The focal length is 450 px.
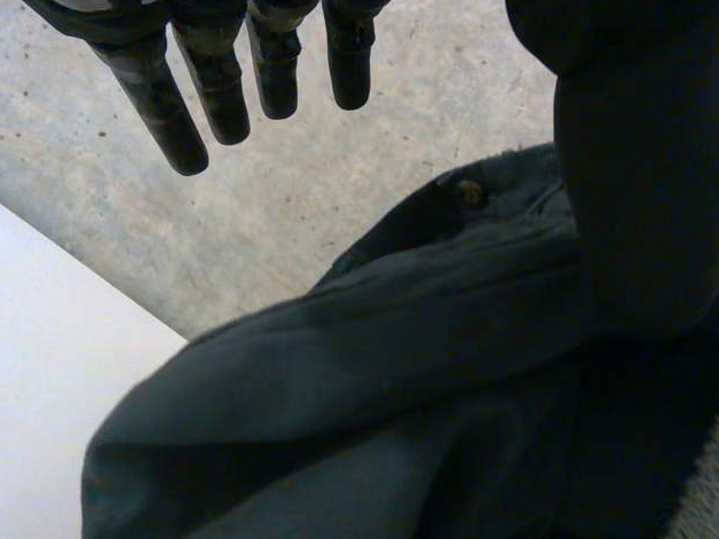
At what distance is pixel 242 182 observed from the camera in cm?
46.6

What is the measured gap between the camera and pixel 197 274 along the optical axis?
46.4 centimetres

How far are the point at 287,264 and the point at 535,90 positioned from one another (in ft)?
1.025

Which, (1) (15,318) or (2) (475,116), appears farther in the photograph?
(2) (475,116)

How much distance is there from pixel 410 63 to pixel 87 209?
37.0cm

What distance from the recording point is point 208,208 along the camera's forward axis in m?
0.466

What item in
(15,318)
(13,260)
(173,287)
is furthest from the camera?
(173,287)

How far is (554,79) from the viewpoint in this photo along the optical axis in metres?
0.466

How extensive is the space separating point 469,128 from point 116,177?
0.372m

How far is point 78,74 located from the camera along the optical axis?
474 mm

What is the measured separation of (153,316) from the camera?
461 mm

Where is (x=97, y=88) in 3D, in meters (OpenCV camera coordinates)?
(-0.276, -0.191, 0.473)

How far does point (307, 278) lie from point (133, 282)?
0.181 m

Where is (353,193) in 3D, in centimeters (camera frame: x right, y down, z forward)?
(-0.6, -7.8, 46.3)

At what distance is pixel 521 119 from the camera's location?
463 mm

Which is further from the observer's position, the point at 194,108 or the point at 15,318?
the point at 194,108

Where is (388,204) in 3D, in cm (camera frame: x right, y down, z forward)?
(3.0, -6.7, 46.2)

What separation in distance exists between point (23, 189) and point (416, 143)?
1.360ft

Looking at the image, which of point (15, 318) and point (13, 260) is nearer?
point (15, 318)

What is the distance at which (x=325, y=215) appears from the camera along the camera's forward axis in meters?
0.463

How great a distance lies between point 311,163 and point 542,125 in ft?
0.789

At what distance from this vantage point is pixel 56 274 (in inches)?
15.87

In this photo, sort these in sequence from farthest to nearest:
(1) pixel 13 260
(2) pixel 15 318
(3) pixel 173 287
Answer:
(3) pixel 173 287, (1) pixel 13 260, (2) pixel 15 318
